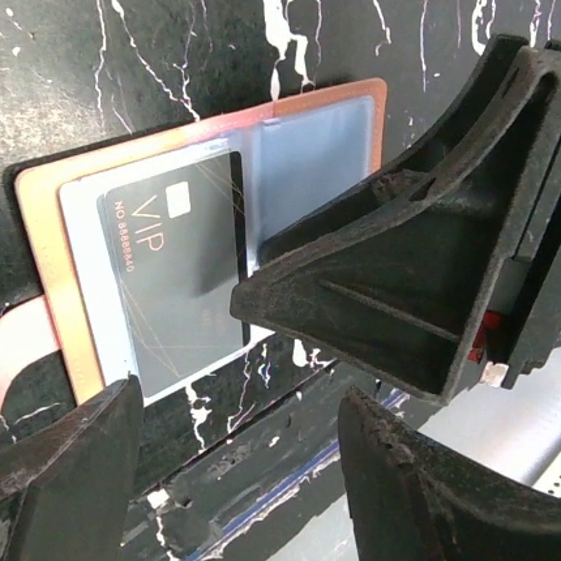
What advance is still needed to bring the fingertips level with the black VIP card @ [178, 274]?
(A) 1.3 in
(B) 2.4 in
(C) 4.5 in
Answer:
B
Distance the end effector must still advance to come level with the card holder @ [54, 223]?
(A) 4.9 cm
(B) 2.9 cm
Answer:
A
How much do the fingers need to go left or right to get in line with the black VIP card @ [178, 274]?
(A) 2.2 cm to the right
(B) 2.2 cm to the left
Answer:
B
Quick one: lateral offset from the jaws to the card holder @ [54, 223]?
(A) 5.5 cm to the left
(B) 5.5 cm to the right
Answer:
A
